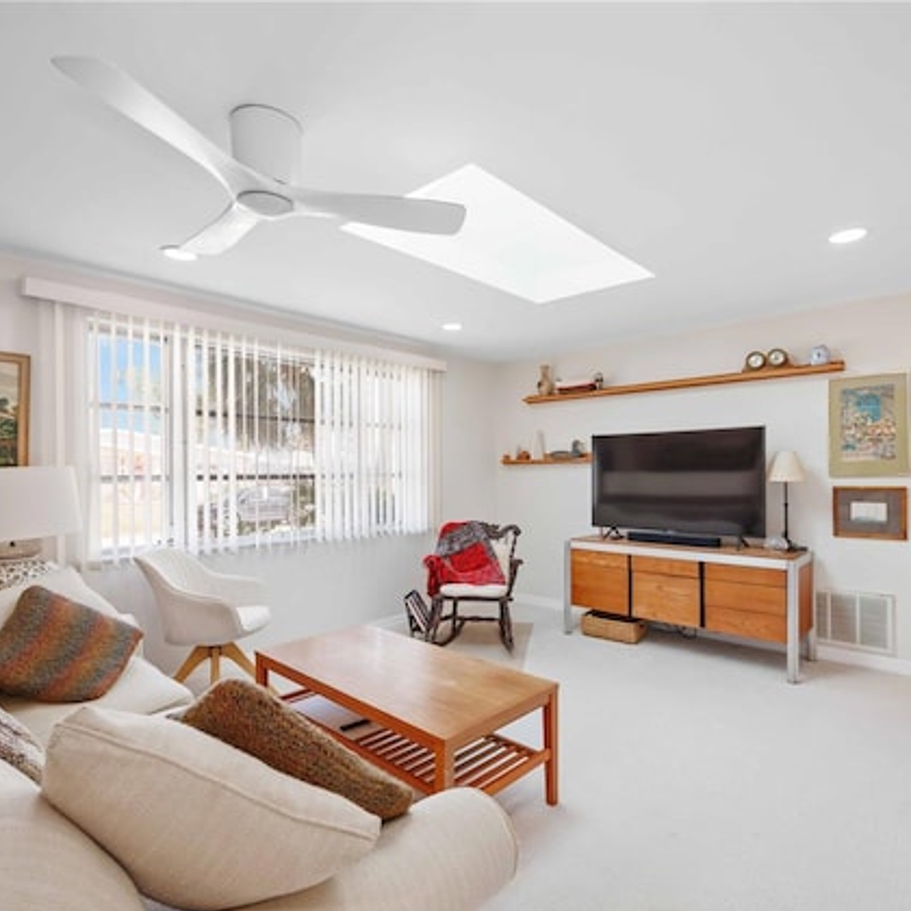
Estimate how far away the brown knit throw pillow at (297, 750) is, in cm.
96.0
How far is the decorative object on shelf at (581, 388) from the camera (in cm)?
492.6
